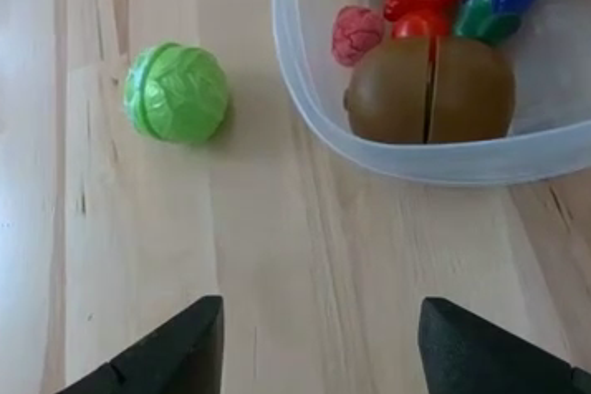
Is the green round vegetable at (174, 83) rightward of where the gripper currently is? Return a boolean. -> False
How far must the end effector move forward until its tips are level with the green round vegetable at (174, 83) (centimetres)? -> Approximately 15.7 centimetres.
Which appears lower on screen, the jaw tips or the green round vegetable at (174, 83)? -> The jaw tips.
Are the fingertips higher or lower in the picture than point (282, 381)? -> Higher.
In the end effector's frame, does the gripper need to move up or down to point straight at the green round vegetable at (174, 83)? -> Up.
